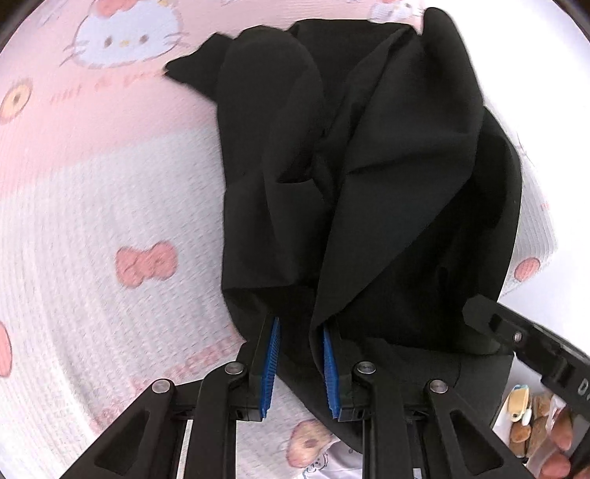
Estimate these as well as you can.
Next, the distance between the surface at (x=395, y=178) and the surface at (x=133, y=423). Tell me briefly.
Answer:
Best guess: 5.6 in.
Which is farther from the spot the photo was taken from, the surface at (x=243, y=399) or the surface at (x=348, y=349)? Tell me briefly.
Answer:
The surface at (x=348, y=349) is the farther one.
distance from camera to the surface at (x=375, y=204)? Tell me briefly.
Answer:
About 4.2 in from the camera.
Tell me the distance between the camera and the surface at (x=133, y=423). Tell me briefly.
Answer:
Estimated at 1.7 in.
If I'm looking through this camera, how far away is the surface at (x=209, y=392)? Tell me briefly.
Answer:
Estimated at 2.4 in.
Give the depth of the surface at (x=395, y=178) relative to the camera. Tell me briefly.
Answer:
Looks like 4.2 in.
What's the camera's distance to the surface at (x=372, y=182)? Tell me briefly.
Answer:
Around 4.2 in.
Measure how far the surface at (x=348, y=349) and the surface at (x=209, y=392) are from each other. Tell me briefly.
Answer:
approx 2.2 in
